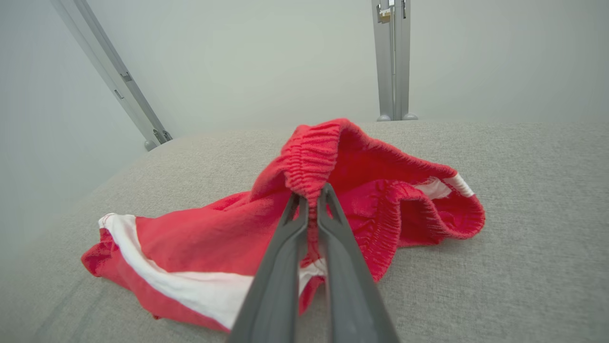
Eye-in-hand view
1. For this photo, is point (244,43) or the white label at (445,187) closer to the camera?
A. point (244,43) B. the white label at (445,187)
B
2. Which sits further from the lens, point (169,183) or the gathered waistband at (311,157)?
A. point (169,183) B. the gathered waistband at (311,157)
A
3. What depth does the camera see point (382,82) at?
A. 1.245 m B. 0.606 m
B
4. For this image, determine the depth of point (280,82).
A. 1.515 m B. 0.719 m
B
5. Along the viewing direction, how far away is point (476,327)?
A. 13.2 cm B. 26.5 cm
A
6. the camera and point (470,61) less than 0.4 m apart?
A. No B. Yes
A
